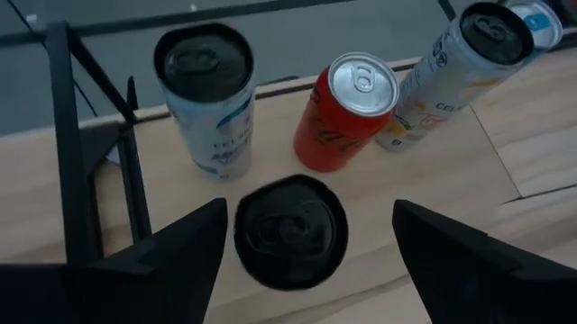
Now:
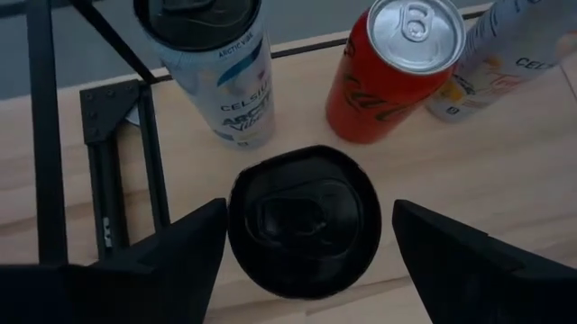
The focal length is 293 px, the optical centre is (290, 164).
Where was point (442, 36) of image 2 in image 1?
[383, 88]
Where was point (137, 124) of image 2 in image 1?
[117, 162]
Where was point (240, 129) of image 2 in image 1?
[225, 163]
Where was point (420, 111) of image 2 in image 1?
[372, 143]
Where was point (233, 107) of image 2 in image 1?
[224, 145]
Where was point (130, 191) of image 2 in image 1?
[108, 227]
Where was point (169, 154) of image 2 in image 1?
[152, 189]
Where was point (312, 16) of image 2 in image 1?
[268, 60]
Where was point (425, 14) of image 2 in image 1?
[369, 72]
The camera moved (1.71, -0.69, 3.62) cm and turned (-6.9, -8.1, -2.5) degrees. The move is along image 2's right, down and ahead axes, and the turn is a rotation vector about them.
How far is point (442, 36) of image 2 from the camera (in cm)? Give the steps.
Match in image 1: (383, 88)
Lens distortion: small
With the camera's turn undone = (383, 88) rotated by (6.9, 8.1, 2.5) degrees = (441, 49)
Disparity in y = 49 - 36 = 13 px
Pixels from centre = 49 - 164 = -115 px
Depth = (focal length × move down - pixels from centre × move ahead) / disparity = (293 × (-0.69) - (-115) × 3.62) / 13 = (-202.17 - (-416.3)) / 13 = 214.13 / 13 = 16.5 cm
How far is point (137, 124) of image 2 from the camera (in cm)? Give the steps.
Match in image 1: (117, 162)
Lens distortion: small
With the camera's turn undone = (117, 162) rotated by (6.9, 8.1, 2.5) degrees = (169, 122)
Disparity in x = 169 - 137 = 32 px
Pixels from centre = 169 - 290 = -121 px
Depth = (focal length × move right - pixels from centre × move ahead) / disparity = (293 × 1.71 - (-121) × 3.62) / 32 = (501.03 - (-438.02)) / 32 = 939.05 / 32 = 29.3 cm
